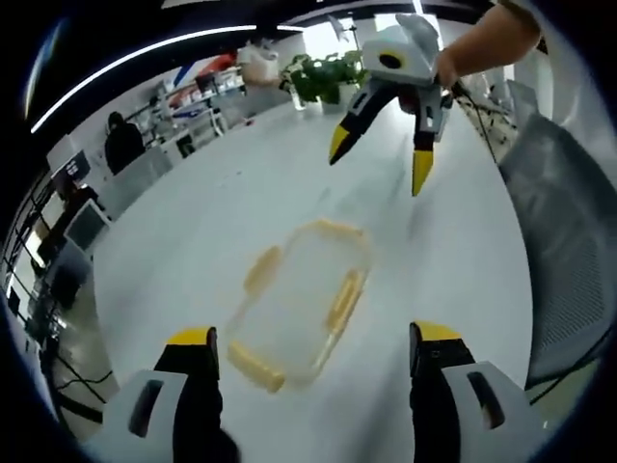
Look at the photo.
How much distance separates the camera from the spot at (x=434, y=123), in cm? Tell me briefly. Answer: The estimated depth of the spot at (x=434, y=123) from the camera is 17 cm.
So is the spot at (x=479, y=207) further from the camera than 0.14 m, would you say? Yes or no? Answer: yes
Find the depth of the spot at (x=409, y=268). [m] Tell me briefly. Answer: The camera sees the spot at (x=409, y=268) at a depth of 0.20 m.
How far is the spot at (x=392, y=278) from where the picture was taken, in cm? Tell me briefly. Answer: The distance between the lens and the spot at (x=392, y=278) is 20 cm.
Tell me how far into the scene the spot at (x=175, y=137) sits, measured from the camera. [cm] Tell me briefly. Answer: The depth of the spot at (x=175, y=137) is 212 cm.
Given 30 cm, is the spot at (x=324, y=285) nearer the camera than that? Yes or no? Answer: yes
